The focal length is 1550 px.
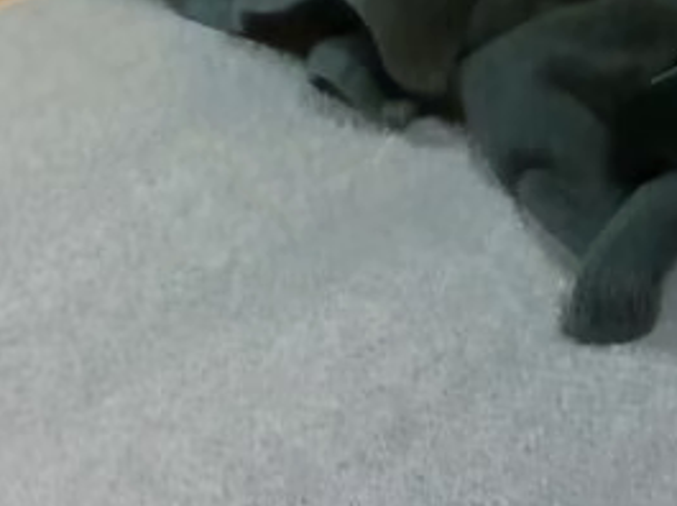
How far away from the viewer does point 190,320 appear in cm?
57.9

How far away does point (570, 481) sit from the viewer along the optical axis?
52.0 cm

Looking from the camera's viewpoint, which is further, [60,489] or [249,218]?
[249,218]

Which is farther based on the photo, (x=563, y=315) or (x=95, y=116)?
(x=95, y=116)

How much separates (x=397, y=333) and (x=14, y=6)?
0.886ft

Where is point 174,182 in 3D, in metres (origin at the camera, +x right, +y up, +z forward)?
(-0.065, 0.028, 0.637)

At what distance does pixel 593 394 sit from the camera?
55.0cm

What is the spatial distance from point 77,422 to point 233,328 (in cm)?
6.7

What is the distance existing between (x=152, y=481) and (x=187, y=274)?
10.1cm

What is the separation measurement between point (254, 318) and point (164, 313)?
0.032 meters

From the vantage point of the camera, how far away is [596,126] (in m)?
0.606

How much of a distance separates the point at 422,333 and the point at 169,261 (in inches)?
4.02

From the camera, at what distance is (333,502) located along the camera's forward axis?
51.5 centimetres

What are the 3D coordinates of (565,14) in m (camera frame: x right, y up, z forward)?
(0.096, 0.102, 0.657)

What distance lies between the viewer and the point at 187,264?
601 mm

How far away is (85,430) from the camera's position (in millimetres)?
539

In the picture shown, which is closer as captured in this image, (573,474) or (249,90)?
(573,474)

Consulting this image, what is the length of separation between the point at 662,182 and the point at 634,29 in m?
0.082

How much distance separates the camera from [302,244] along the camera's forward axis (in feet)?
2.002

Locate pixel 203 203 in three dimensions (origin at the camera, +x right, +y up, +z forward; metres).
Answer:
(-0.053, 0.020, 0.629)

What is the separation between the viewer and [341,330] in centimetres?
57.4
